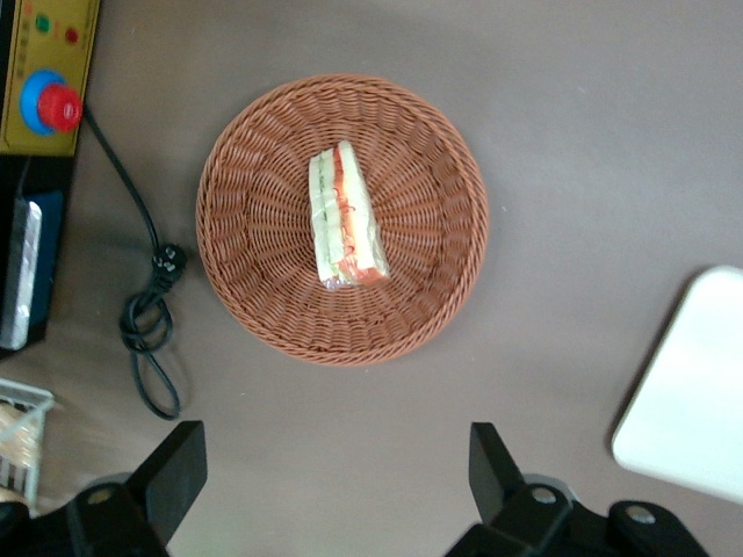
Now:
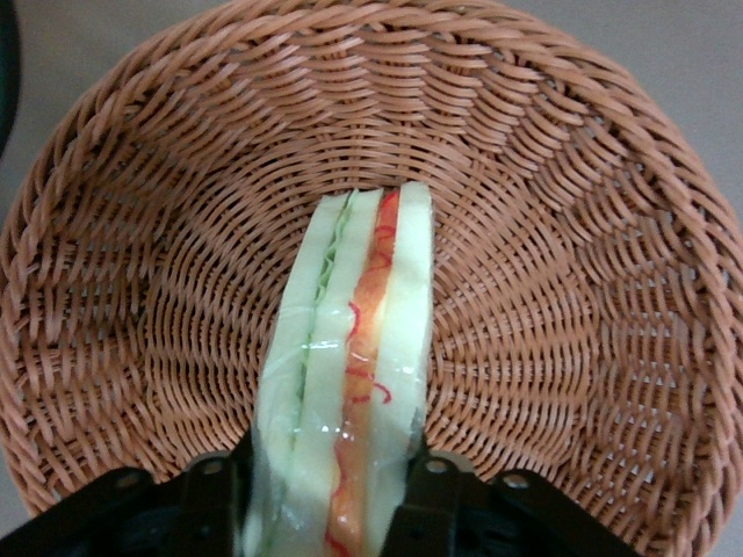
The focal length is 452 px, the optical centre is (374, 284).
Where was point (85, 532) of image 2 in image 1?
on the gripper
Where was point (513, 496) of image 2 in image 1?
on the gripper
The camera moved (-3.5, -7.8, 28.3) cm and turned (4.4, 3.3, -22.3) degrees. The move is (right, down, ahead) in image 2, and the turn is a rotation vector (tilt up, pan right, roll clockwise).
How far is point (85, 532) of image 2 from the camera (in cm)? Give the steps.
Same point in image 1: it moves with the camera, so can't triangulate
Estimated depth ≈ 9.3 cm
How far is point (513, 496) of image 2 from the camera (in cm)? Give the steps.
Same point in image 1: it moves with the camera, so can't triangulate
Estimated depth ≈ 10.3 cm
